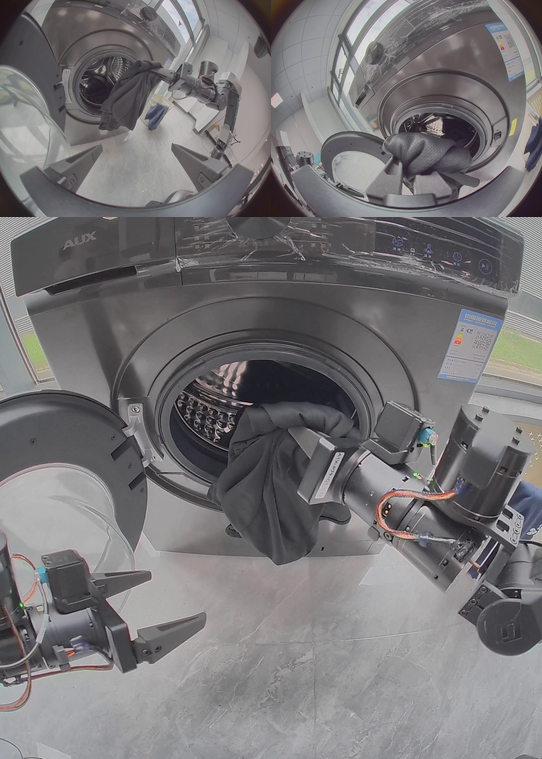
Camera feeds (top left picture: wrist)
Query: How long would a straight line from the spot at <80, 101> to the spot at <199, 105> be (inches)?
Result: approx. 109 inches
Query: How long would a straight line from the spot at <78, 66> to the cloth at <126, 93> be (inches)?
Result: approx. 7 inches
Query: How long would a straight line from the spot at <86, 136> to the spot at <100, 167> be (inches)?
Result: approx. 8 inches
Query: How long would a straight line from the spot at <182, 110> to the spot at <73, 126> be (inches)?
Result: approx. 103 inches
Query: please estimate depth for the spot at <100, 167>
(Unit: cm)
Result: approx. 34 centimeters
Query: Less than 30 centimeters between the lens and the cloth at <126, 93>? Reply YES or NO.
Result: YES
